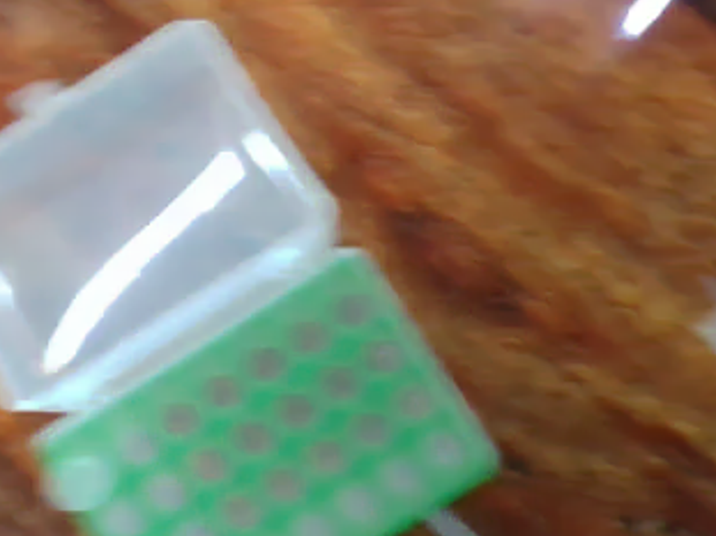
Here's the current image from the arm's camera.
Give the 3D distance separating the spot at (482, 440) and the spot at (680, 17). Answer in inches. 9.3 inches
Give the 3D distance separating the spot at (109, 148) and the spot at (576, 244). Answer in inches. 8.4 inches
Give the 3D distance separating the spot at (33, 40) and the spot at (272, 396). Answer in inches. 8.8 inches
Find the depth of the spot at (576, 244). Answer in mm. 472 millimetres
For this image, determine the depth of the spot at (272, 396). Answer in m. 0.330 metres
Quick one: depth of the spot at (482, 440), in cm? 33.9 centimetres
